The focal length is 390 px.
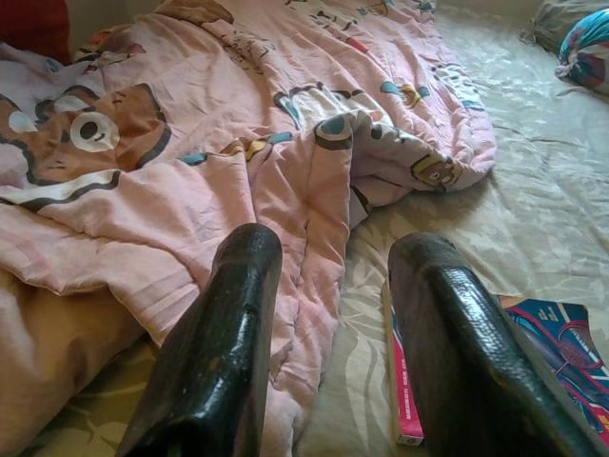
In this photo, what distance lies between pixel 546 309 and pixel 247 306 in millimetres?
405

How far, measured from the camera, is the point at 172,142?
1.480 feet

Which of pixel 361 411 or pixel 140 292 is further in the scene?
pixel 361 411

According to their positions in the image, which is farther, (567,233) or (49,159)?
(567,233)

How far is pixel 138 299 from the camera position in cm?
22.6

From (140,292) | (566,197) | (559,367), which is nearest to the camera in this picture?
(140,292)

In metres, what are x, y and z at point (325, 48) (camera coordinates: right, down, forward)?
(0.040, -0.367, 0.753)

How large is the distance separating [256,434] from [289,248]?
275mm

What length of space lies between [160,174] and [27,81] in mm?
284

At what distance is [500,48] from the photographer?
101.8 centimetres

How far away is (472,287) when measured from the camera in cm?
7.2

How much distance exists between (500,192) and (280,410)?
45.0cm

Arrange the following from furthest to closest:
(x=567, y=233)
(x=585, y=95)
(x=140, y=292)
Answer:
(x=585, y=95) > (x=567, y=233) > (x=140, y=292)

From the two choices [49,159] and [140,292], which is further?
[49,159]

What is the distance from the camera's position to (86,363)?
251 millimetres

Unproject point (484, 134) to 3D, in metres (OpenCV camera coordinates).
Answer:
(0.291, -0.162, 0.620)

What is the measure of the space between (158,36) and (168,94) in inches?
8.89

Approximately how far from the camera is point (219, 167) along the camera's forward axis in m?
0.39

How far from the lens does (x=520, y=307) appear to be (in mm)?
381

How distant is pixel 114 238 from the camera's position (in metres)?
0.28

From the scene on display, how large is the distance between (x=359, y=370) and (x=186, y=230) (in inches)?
6.98

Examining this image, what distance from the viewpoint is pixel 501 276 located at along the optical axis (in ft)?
1.39

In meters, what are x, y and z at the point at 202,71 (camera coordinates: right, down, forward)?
(-0.158, -0.247, 0.583)
